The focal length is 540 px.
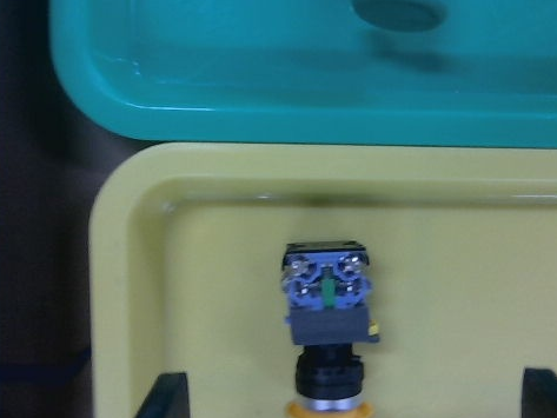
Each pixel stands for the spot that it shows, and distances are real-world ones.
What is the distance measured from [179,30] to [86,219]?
9.3cm

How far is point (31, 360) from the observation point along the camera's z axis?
0.835ft

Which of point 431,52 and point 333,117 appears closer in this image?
point 333,117

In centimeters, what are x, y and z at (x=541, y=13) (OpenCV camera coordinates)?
(11.9, -8.8, 23.5)

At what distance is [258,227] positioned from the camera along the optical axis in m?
0.246

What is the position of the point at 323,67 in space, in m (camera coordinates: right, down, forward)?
(0.020, -0.063, 0.238)

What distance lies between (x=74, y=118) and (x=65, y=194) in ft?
0.111

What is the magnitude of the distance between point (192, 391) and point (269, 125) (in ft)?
0.420

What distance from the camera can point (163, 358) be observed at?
25.0 cm

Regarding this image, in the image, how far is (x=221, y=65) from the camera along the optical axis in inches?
9.35

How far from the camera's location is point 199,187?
0.227 meters

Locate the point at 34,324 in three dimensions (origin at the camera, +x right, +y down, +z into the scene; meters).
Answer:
(-0.108, 0.051, 0.252)

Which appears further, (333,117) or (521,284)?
(521,284)

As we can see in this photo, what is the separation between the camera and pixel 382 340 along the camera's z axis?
0.252 m

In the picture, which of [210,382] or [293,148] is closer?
[293,148]

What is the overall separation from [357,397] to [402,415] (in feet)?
0.147

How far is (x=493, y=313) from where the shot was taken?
0.251 meters

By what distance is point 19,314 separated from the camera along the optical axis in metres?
0.252

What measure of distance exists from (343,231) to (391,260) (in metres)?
0.026

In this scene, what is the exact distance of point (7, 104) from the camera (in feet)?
0.766

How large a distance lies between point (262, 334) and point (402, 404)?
7.4 cm
